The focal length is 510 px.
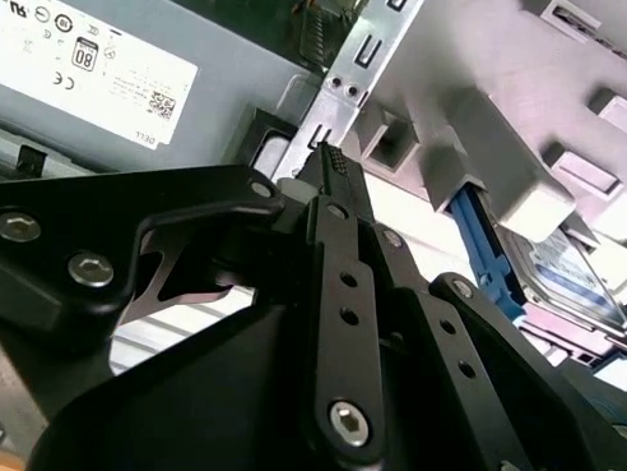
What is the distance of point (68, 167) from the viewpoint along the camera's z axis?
8.19 inches

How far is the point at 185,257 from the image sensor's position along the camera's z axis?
0.344 feet

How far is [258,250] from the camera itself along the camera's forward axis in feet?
0.365

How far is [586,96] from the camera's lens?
1.151ft

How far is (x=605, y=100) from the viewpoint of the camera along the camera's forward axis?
344mm

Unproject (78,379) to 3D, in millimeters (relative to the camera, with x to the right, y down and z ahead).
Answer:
(-33, 20, 71)

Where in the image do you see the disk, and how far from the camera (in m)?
[565,278], 0.305 m

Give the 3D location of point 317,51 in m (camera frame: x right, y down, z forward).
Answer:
(0.002, -0.081, 0.219)

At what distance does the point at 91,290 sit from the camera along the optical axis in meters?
0.071

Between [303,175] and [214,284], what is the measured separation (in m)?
0.060

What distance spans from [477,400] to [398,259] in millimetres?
44

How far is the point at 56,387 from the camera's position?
68 mm

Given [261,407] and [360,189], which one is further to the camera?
[360,189]

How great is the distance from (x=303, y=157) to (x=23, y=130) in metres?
0.120

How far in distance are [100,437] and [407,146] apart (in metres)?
0.307

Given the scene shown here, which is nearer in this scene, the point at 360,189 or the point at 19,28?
the point at 360,189

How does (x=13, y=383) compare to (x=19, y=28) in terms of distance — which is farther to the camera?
(x=19, y=28)

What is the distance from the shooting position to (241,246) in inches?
4.32
